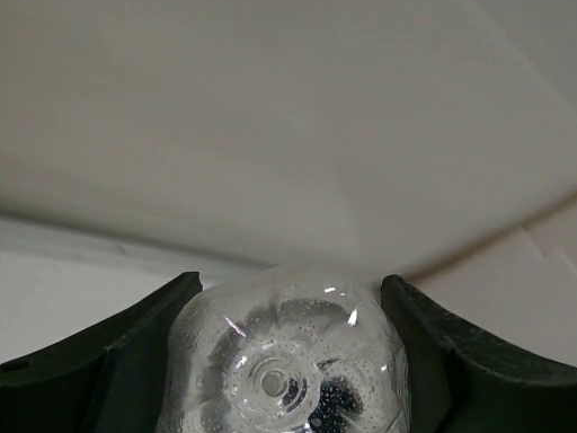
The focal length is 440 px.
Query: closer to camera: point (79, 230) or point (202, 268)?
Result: Point (79, 230).
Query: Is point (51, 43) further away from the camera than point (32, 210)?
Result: No.
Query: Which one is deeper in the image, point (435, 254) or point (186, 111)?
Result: Point (435, 254).
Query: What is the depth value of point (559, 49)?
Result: About 52.0 centimetres.
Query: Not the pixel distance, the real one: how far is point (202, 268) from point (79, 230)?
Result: About 18.5 centimetres.
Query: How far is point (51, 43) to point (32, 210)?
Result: About 25.2 centimetres.
